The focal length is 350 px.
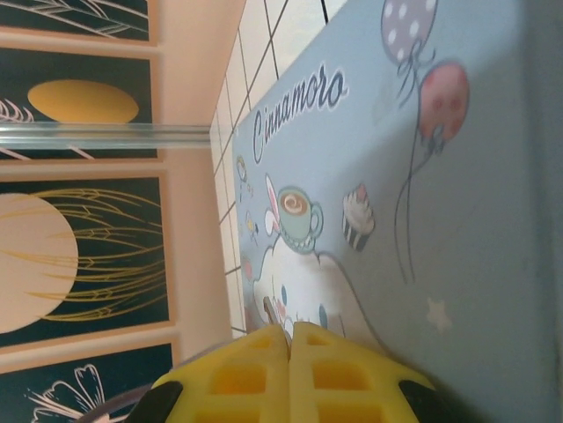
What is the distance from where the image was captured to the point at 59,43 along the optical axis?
0.492 m

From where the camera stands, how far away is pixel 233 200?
0.559m

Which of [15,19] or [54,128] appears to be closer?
[15,19]

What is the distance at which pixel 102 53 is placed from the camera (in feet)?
1.718

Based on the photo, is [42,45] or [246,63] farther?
[42,45]

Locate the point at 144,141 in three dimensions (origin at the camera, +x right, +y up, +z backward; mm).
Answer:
(-297, 160, -753)

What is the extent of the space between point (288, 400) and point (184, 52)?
23.13 inches

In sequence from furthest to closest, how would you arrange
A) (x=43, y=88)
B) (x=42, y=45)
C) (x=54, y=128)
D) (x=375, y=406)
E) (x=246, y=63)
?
1. (x=54, y=128)
2. (x=43, y=88)
3. (x=42, y=45)
4. (x=246, y=63)
5. (x=375, y=406)

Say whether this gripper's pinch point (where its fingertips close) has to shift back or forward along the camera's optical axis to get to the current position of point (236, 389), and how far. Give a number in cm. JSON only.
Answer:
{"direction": "back", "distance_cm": 2.1}

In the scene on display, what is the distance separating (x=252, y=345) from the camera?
0.256 ft

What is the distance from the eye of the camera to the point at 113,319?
669 millimetres

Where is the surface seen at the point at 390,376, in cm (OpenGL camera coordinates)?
(2.0, -3.0, -6.4)

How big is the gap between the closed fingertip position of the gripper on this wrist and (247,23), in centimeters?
42.3

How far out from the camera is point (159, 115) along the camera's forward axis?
0.719 meters

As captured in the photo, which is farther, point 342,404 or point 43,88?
point 43,88

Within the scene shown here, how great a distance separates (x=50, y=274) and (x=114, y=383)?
0.239m

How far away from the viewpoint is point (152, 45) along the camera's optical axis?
20.53 inches

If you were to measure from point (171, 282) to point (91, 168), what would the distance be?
0.290 metres

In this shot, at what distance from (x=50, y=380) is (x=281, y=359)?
0.733 m

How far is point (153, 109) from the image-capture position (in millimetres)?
694

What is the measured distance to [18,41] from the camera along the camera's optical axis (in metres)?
0.480

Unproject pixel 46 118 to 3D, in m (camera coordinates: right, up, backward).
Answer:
(-0.458, 0.188, -0.670)

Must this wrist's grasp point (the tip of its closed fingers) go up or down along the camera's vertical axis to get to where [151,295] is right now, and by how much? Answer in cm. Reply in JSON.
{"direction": "down", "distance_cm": 12.8}

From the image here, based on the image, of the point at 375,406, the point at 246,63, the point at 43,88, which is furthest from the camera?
the point at 43,88

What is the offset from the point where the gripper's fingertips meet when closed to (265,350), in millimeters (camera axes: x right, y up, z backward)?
(-6, 5, 17)

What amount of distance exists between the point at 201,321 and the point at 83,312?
8.82 inches

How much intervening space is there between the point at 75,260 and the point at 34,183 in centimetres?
17.3
